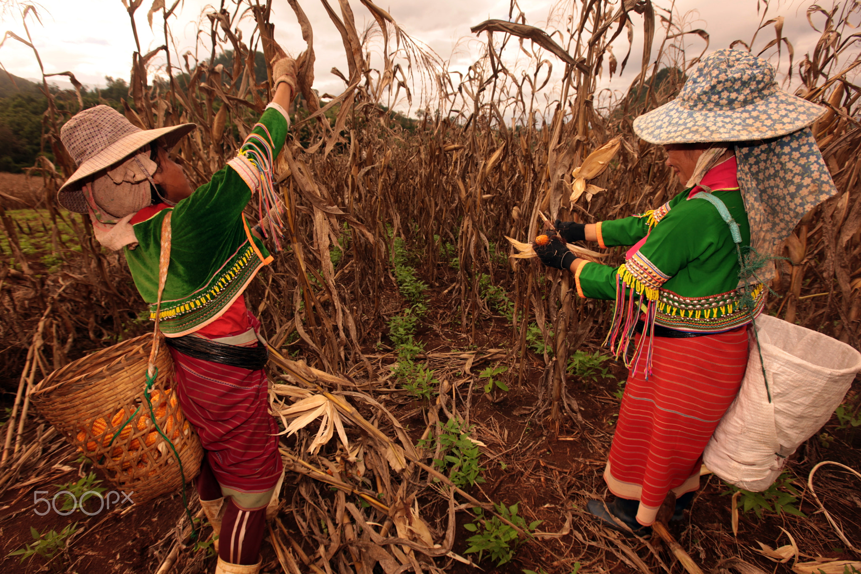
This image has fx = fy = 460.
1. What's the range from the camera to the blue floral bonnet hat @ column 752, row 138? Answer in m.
1.28
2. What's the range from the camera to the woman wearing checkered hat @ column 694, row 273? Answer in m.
1.48
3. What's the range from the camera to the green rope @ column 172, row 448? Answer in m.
1.39
